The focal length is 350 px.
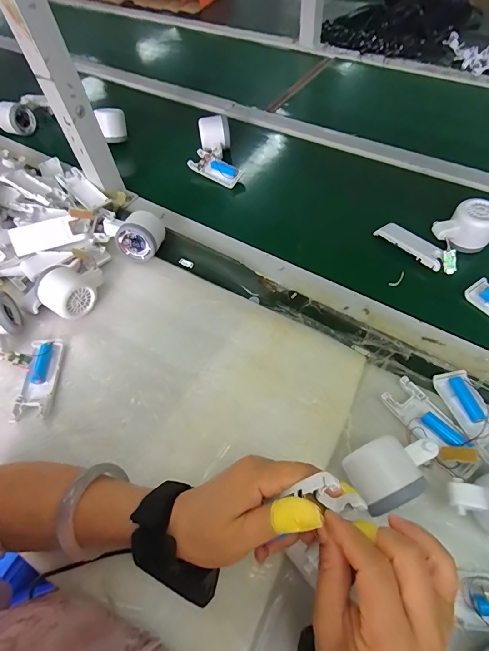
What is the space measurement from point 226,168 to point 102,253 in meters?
0.269

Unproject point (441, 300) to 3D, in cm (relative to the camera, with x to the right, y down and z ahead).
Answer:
(25.9, -3.2, 46.3)

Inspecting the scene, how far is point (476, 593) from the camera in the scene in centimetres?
29.0

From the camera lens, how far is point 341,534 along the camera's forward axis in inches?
8.79

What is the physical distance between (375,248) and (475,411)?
10.00 inches

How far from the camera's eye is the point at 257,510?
0.241 meters

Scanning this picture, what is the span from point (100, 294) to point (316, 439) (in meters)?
0.339

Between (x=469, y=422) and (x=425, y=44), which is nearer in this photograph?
(x=469, y=422)

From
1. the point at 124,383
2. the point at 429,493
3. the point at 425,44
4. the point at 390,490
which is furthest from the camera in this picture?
the point at 425,44

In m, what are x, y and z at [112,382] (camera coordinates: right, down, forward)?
(-0.159, 0.069, 0.425)

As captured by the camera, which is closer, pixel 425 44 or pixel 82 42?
pixel 425 44

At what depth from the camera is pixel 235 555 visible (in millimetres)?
235

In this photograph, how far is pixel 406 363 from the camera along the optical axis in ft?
1.374

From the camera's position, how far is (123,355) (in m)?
0.443

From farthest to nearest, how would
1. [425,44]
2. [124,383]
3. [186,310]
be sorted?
[425,44] > [186,310] > [124,383]

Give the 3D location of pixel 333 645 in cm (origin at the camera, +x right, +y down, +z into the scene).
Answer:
(5.2, 18.8, 20.7)

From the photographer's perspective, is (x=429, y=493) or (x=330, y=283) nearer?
(x=429, y=493)

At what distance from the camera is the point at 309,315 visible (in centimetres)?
46.2

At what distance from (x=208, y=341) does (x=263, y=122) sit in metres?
0.516

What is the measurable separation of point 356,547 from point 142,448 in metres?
0.236

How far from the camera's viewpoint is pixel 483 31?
3.030 ft

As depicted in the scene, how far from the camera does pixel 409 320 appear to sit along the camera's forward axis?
1.474 ft

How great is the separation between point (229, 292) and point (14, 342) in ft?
0.940
